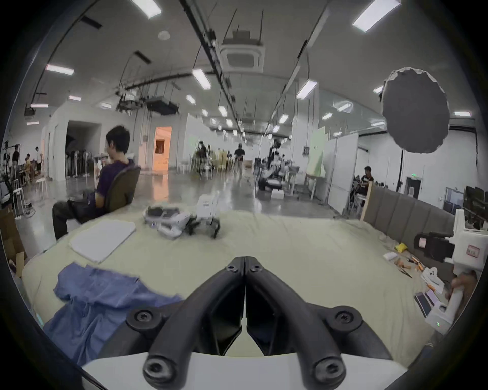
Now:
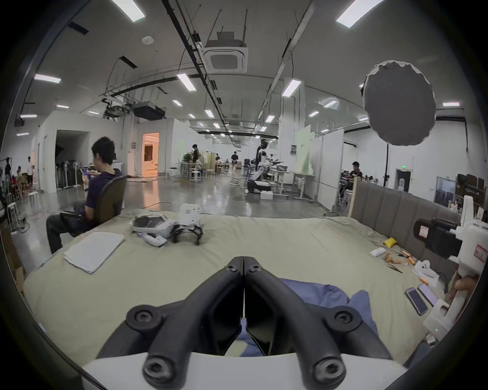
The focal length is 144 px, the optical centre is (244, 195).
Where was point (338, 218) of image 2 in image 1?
[352, 221]
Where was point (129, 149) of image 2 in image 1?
[141, 142]
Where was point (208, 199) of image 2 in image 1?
[217, 195]
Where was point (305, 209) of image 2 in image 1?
[316, 210]
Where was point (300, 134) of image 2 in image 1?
[313, 136]
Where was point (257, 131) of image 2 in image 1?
[270, 131]
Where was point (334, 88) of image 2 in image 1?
[349, 92]
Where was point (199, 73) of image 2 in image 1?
[215, 71]
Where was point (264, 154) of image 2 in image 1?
[277, 153]
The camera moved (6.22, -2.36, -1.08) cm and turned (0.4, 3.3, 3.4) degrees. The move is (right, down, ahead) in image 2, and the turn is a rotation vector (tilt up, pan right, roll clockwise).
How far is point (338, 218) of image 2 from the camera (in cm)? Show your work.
In image 1: (352, 221)
Lens distortion: too large to triangulate
Depth: about 108.4 cm
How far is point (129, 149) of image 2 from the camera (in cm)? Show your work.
In image 1: (141, 142)
Lens distortion: too large to triangulate
Depth: about 514.7 cm
